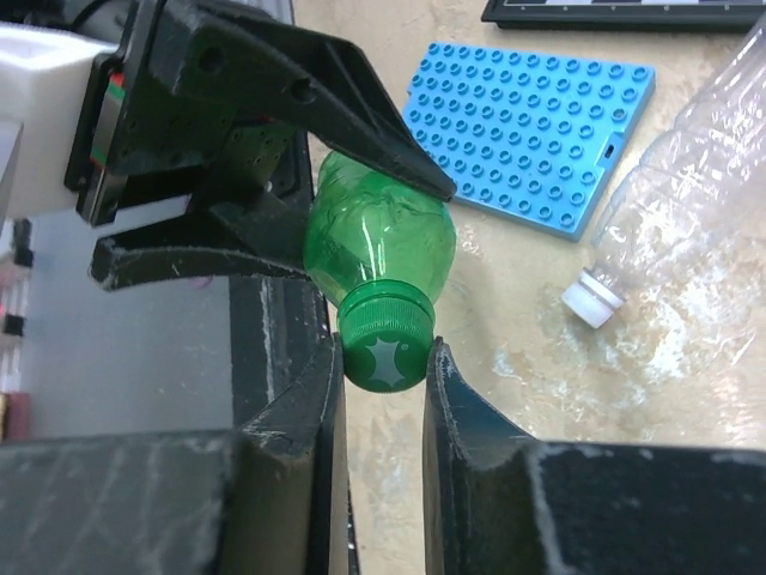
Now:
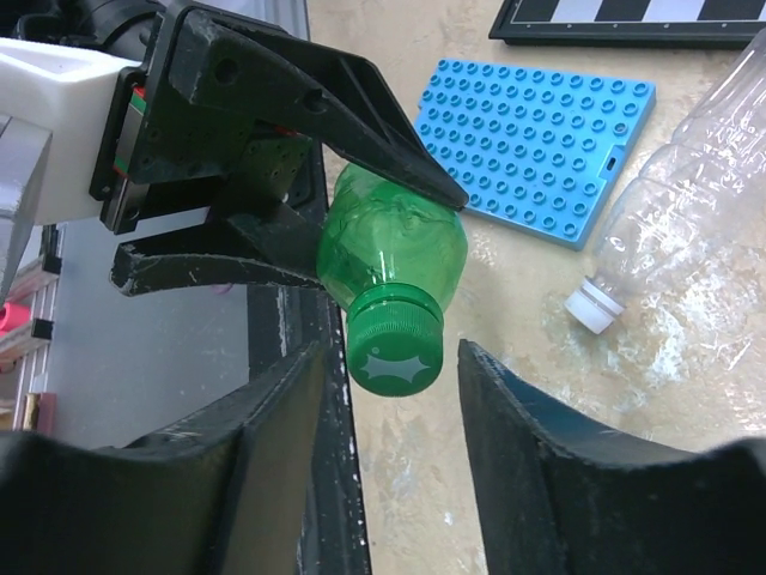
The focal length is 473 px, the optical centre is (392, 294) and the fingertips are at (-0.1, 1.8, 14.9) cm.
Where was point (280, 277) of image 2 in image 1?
[266, 268]
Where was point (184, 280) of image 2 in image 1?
[167, 274]
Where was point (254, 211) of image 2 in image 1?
[237, 200]
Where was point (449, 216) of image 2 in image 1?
[438, 208]
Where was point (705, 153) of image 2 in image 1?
[710, 139]
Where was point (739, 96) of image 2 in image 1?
[744, 80]
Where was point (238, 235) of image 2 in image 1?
[221, 225]
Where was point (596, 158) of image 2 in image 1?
[594, 146]
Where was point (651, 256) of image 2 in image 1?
[651, 248]
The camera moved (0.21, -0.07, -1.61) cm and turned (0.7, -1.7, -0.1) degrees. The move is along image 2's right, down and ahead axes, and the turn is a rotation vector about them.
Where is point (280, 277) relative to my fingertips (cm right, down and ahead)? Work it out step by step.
Same point in image 1: (266, 268)
Lens distortion: small
With the camera's turn undone = (266, 268) rotated by (-0.7, 1.7, 0.1) degrees = (281, 274)
Parallax in y = 274 - 277 = -3 px, too small to triangulate
Estimated depth ≈ 20.6 cm
Right of the camera = (x - centre x) * depth / focal length = (280 - 392) * 20.6 / 473 = -4.9 cm
Down from the camera = (y - centre y) * depth / focal length = (277 - 294) * 20.6 / 473 = -0.7 cm
From the fingertips = (right, down, depth) - fingertips = (-4.9, -0.7, 20.6) - (-0.1, 1.8, 14.9) = (-4.8, -2.5, 5.7) cm
Would closing now pinch that exact spot? no
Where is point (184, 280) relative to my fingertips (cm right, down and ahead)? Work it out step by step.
Same point in image 1: (167, 274)
Lens distortion: small
With the camera's turn undone = (167, 274) rotated by (-0.7, 1.7, 0.1) degrees = (184, 280)
Parallax in x = 184 - 184 = 0 px, too small to triangulate
Estimated depth ≈ 18.9 cm
Right of the camera = (x - centre x) * depth / focal length = (184 - 392) * 18.9 / 473 = -8.3 cm
Down from the camera = (y - centre y) * depth / focal length = (280 - 294) * 18.9 / 473 = -0.6 cm
From the fingertips = (right, down, depth) - fingertips = (-8.3, -0.6, 18.9) - (-0.1, 1.8, 14.9) = (-8.2, -2.4, 4.0) cm
Would closing now pinch that exact spot? no
